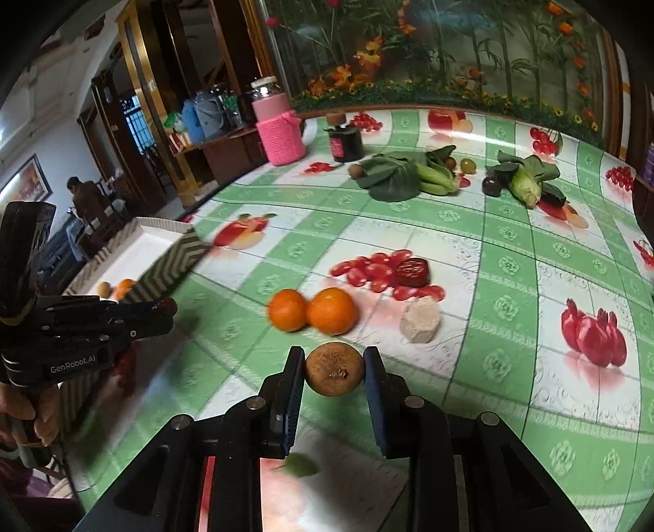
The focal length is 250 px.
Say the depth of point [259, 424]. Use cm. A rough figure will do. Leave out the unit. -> 7
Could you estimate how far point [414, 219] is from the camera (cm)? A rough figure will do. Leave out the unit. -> 25
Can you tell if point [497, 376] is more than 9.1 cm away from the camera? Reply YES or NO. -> YES
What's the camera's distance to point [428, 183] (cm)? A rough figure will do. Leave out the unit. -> 27
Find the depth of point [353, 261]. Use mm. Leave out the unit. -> 220
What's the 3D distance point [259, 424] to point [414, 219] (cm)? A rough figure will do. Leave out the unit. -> 24
